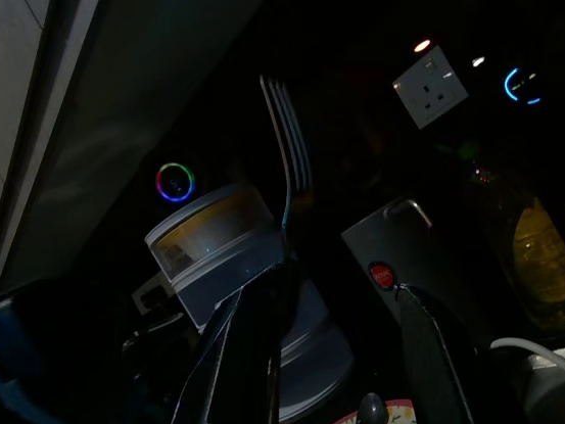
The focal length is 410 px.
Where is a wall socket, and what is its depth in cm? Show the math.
Position in the image: (431, 86)
Opposite edges: (413, 64), (446, 113)
Apparent size = sqrt((446 - 413)**2 + (113 - 64)**2) = 59 px
True size ~ 8.2 cm
Depth = focal length * true size / apparent size = 410 * 8.2 / 59 = 57.0 cm
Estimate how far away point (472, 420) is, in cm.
6.5
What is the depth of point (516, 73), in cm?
51.1
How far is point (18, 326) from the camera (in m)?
0.188
